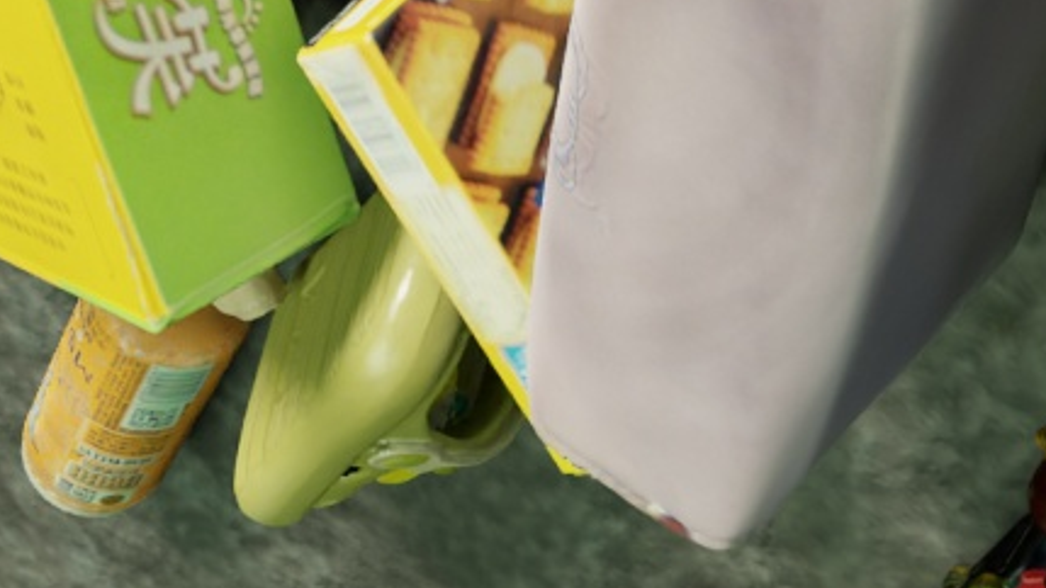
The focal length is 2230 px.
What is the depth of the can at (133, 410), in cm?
81.9
